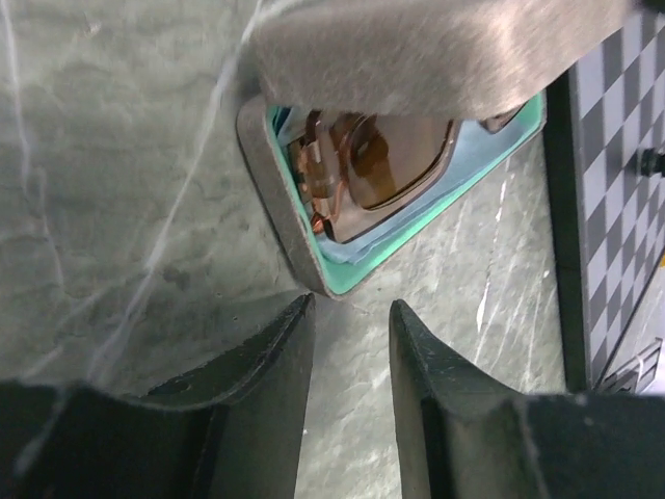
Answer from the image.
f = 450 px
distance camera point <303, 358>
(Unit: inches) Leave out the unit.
4.7

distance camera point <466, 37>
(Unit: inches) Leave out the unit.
2.6

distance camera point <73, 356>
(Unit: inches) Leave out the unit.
4.5

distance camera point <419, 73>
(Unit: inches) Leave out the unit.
2.9

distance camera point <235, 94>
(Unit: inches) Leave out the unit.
5.0

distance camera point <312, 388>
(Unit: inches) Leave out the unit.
6.7

